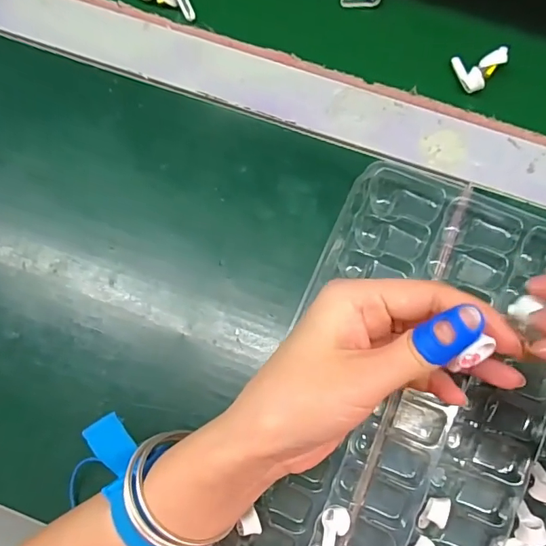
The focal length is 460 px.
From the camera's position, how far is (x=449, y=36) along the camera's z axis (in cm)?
42.4

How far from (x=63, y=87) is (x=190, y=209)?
0.131 meters

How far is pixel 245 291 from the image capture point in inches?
12.14

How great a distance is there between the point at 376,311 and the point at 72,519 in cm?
18.8

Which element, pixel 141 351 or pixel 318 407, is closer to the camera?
pixel 318 407

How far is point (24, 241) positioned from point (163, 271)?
9.5cm

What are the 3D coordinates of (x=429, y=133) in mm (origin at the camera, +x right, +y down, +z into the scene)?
(106, -91, 321)

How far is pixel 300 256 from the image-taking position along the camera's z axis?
1.003 feet

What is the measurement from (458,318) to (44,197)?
28.7 centimetres

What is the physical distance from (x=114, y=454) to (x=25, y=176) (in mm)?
215

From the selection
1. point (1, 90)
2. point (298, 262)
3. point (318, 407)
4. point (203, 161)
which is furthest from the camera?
point (1, 90)

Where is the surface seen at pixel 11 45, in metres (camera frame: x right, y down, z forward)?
(-0.186, -0.158, 0.385)

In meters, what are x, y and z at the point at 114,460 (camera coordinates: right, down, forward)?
(-0.078, 0.094, 0.226)

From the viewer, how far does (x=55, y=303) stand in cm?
32.3

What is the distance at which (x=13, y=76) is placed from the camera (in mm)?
380

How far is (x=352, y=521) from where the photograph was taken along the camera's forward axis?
24.7cm

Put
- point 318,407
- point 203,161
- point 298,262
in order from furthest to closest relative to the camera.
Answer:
point 203,161 → point 298,262 → point 318,407

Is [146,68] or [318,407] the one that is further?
[146,68]

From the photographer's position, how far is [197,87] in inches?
13.91

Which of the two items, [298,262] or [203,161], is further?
[203,161]

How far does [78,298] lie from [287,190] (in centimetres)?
15.6

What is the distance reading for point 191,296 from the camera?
12.33 inches

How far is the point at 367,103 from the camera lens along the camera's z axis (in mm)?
332
